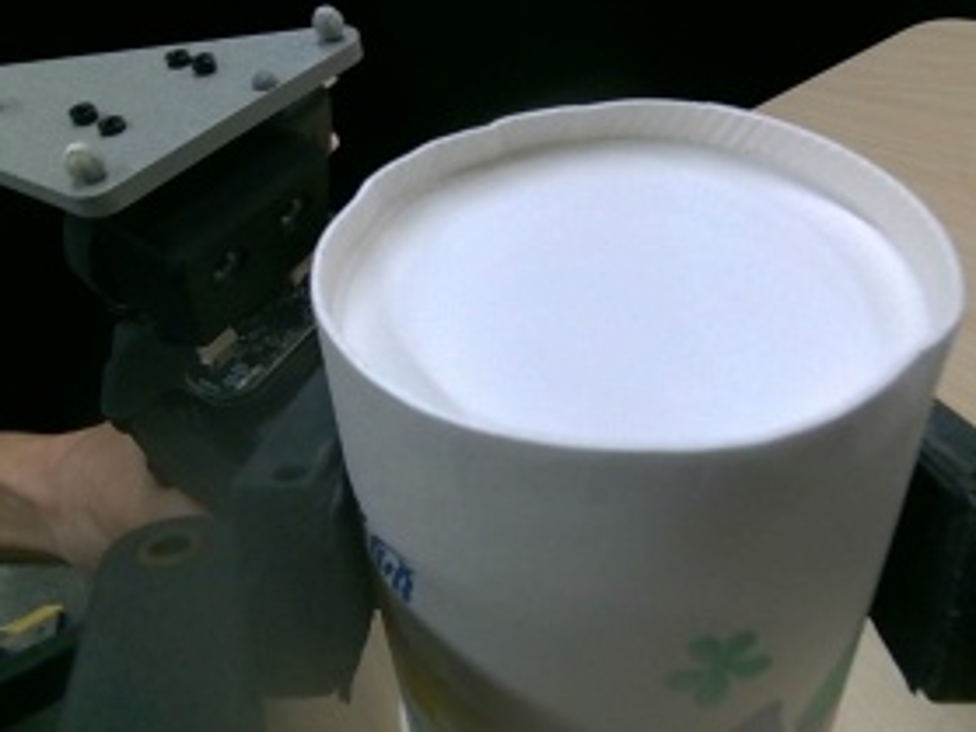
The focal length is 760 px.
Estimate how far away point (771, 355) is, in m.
0.063
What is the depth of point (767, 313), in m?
0.066
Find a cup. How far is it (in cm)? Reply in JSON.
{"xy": [634, 464], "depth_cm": 5.1}
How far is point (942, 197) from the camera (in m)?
0.394
